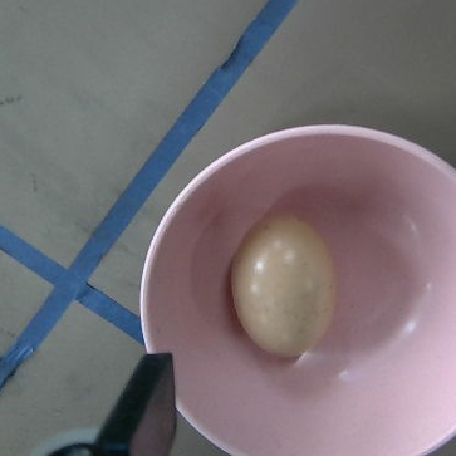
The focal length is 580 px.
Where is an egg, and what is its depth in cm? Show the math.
Position in the image: (283, 284)
Edges: (276, 218), (291, 358)
Size in the image = sqrt((291 - 276)^2 + (358 - 218)^2) = 141 px
Actual size ≈ 5.8 cm
Depth = focal length * actual size / size in the image = 580 * 5.8 / 141 = 23.9 cm
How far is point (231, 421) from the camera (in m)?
0.233
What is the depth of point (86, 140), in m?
0.261
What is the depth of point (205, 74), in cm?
25.5
